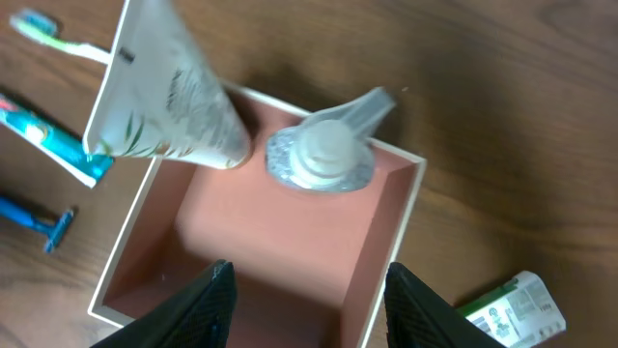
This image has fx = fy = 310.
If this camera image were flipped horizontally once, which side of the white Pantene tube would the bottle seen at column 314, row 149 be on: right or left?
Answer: left
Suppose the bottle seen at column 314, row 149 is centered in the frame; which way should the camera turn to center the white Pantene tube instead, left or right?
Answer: left
